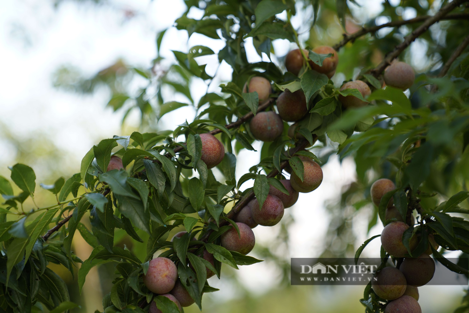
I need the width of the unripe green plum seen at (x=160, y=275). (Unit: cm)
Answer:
About 4.1 cm across.
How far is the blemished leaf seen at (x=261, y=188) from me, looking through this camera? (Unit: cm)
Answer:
I'd estimate 49.2 cm.
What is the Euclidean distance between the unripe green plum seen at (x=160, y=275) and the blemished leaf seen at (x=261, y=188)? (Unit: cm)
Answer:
The distance is about 14.9 cm.
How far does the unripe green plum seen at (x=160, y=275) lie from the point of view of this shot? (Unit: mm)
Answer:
The unripe green plum seen at (x=160, y=275) sits about 459 mm away.
